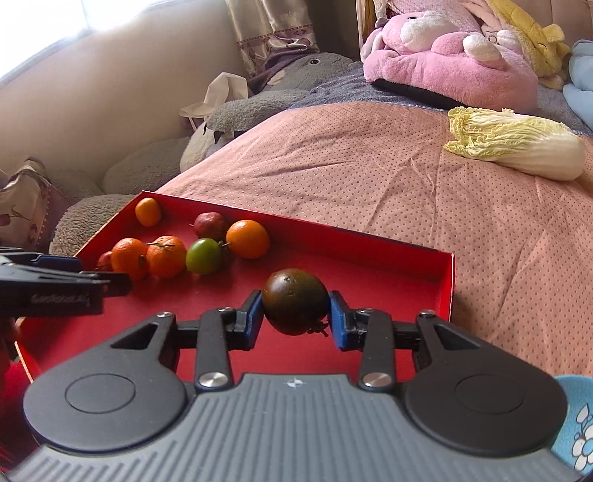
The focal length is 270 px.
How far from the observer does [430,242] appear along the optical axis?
224 millimetres

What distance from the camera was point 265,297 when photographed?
126 mm

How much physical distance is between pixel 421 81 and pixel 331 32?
1545mm

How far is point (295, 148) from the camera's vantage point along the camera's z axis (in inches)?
14.20

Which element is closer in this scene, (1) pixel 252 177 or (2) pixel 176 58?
(1) pixel 252 177

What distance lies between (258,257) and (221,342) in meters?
0.16

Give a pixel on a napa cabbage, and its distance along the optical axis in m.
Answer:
[515,148], 0.251 m

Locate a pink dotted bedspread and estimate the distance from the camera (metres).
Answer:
(370, 156), 0.331 metres

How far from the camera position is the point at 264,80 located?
3.792 feet

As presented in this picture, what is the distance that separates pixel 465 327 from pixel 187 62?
1.42 m

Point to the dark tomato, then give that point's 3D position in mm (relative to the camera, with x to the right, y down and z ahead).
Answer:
(294,300), at (-1, 30, 120)

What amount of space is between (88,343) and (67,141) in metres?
1.00

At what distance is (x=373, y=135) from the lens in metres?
0.37

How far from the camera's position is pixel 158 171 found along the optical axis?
2.970 feet

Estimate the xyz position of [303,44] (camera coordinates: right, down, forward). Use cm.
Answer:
(3.4, -91.7, 112.5)

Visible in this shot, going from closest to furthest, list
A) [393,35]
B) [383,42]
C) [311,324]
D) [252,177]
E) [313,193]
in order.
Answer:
[311,324] < [313,193] < [252,177] < [393,35] < [383,42]

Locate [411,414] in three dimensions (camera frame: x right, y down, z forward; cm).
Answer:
(2.3, 3.6, 4.3)

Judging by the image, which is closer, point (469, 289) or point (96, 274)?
point (96, 274)

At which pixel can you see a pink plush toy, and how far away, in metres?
(444, 66), 0.348 metres

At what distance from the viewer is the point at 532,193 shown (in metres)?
0.23

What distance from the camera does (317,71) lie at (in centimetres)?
104.6
